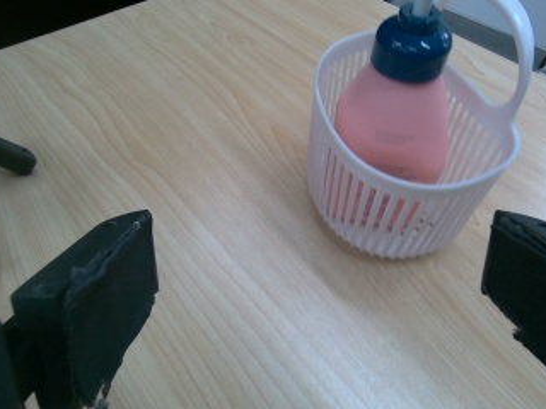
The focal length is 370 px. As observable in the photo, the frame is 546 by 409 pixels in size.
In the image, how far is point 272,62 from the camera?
0.397 meters

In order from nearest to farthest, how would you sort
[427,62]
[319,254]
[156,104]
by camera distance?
[427,62] < [319,254] < [156,104]

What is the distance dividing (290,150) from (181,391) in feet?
0.644

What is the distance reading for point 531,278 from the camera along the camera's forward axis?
7.4 cm

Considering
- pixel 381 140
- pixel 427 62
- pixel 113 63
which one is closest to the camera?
pixel 427 62

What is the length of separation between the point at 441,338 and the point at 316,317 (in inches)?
2.96

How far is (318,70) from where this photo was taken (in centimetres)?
22.0

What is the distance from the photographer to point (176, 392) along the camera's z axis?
0.678 feet

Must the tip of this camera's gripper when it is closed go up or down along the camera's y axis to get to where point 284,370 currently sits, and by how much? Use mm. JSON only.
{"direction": "down", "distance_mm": 89}

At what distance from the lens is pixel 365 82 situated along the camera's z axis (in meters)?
0.196

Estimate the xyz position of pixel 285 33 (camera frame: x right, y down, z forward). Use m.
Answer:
(0.015, -0.201, 0.433)

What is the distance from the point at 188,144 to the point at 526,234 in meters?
0.285

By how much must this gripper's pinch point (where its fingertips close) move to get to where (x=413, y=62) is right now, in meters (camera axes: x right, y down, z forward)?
(0.055, -0.075, 0.063)

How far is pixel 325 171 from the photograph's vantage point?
221mm

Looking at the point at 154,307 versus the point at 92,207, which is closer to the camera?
the point at 154,307

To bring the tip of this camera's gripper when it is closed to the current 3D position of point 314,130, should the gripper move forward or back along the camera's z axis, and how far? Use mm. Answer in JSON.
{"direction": "forward", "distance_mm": 108}

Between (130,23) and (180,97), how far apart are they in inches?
6.75

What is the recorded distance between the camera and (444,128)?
20.0 centimetres

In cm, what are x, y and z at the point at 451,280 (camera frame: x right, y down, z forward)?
(11.8, 5.0, 24.0)

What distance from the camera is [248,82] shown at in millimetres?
376

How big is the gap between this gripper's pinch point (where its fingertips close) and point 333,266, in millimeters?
144

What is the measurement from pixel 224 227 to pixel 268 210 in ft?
0.116

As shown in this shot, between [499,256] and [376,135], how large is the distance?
0.126 m

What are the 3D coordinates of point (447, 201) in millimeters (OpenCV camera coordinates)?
(88, -1, 183)

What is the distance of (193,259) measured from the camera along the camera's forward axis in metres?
0.256

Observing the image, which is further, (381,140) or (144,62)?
(144,62)

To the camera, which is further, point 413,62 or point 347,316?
point 347,316
